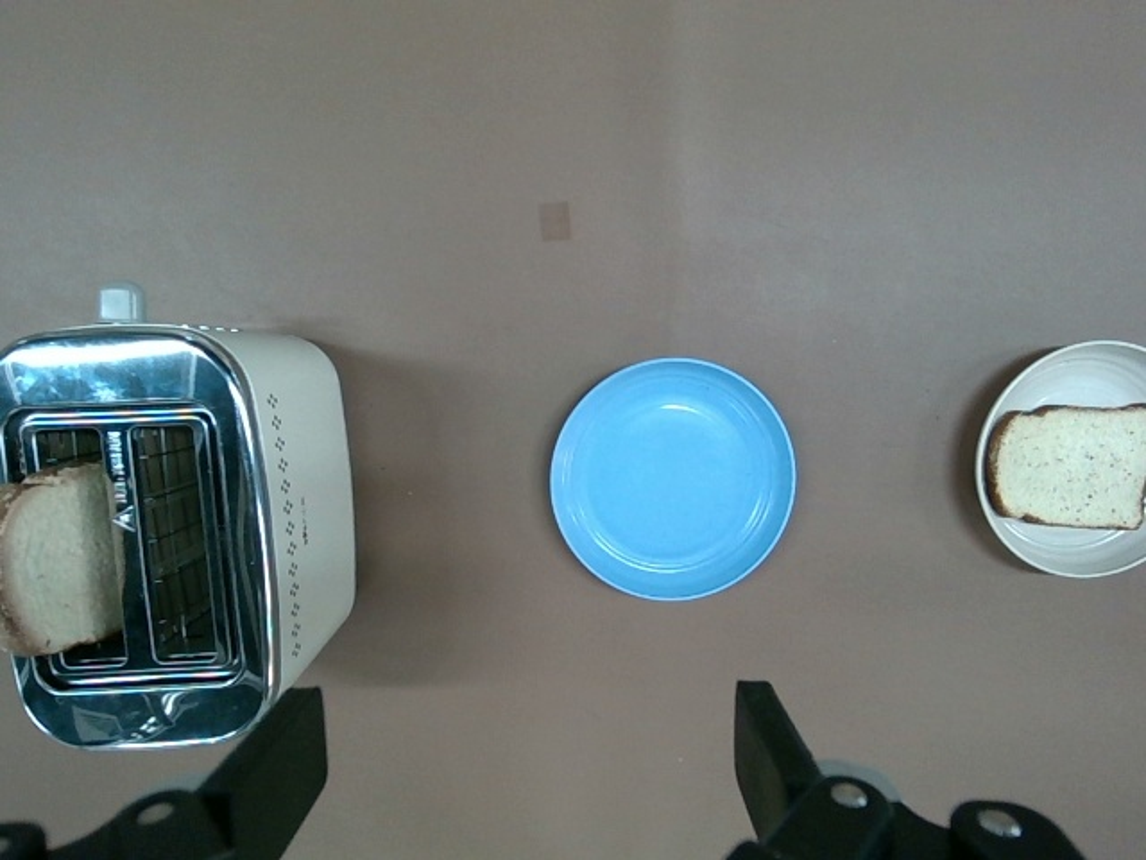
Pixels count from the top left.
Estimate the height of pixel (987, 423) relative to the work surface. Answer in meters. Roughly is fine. 0.02 metres
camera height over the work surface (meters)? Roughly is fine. 0.57 metres
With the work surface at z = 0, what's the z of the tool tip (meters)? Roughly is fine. 0.41 metres
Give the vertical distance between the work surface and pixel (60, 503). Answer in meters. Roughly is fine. 0.19 metres
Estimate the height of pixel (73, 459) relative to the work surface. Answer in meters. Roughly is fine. 0.17 metres
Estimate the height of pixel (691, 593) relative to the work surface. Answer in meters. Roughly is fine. 0.02 metres
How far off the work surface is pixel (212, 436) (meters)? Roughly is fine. 0.18 metres
